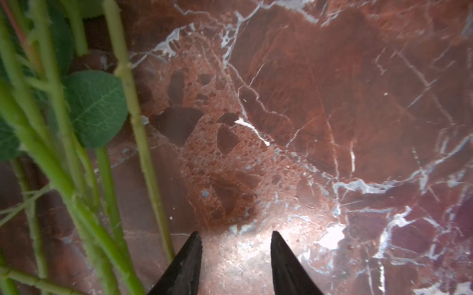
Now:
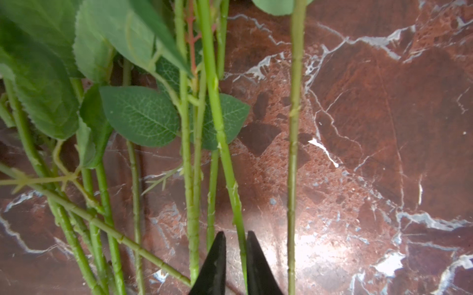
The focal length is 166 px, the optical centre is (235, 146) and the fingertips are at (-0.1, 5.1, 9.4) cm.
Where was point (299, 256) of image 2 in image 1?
[242, 248]
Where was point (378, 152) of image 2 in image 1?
[308, 124]
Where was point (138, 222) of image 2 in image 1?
[41, 247]
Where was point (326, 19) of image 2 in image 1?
out of view
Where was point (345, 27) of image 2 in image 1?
out of view
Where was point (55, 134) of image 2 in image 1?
out of view
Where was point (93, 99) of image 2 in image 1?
out of view
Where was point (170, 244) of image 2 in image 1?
[92, 264]
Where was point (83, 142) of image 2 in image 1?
out of view
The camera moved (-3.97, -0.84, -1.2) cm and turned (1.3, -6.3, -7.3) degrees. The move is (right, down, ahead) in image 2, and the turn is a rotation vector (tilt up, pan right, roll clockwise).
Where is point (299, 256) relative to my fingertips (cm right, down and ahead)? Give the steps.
Same point in image 1: (242, 248)
Lens distortion: small
Corrected for the turn = (242, 248) rotated by (-1.3, 6.3, 7.3) degrees = (247, 255)
Disparity in x = 247 - 299 = -52 px
Pixels from centre = 247 - 235 = 12 px
Depth = (focal length * move right - pixels from centre * move ahead) / disparity = (166 * (-3.97) - 12 * (-1.2)) / (-52) = (-659.02 - (-14.4)) / (-52) = -644.62 / (-52) = 12.4 cm
Right of the camera ~ 4.8 cm
Down from the camera ~ 7.7 cm
From the fingertips = (right, down, depth) - fingertips = (4.8, 7.7, 12.4) - (-0.1, 5.1, 9.4) = (4.9, 2.6, 3.0) cm
Is that point where the fingertips would close? no
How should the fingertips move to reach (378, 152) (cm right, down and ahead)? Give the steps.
Same point in image 1: (308, 124)
Lens distortion: small
Corrected for the turn = (308, 124) rotated by (-1.3, 6.3, 7.3) degrees = (333, 138)
Disparity in x = 333 - 378 = -45 px
Pixels from centre = 333 - 235 = 98 px
Depth = (focal length * move right - pixels from centre * move ahead) / disparity = (166 * (-3.97) - 98 * (-1.2)) / (-45) = (-659.02 - (-117.6)) / (-45) = -541.42 / (-45) = 12.0 cm
Right of the camera = (x - centre x) * depth / focal length = (378 - 235) * 12.0 / 166 = 10.3 cm
Down from the camera = (y - centre y) * depth / focal length = (152 - 146) * 12.0 / 166 = 0.4 cm
From the fingertips = (right, down, depth) - fingertips = (10.3, 0.4, 12.0) - (-0.1, 5.1, 9.4) = (10.4, -4.7, 2.6) cm
Is that point where the fingertips would close? no
